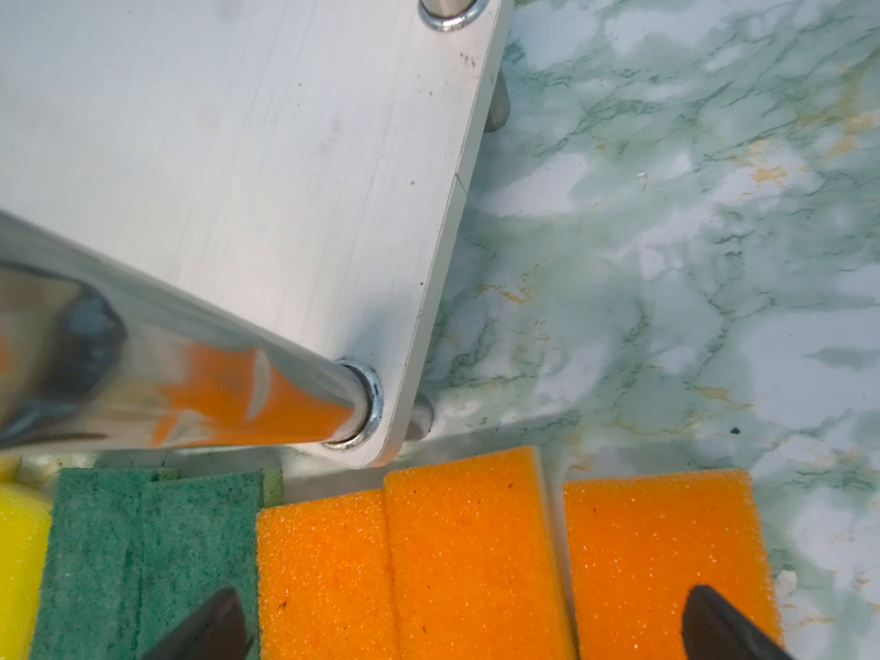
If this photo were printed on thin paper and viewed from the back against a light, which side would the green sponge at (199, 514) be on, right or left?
Right.
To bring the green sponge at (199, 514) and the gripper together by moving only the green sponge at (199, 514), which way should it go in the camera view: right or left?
Right.
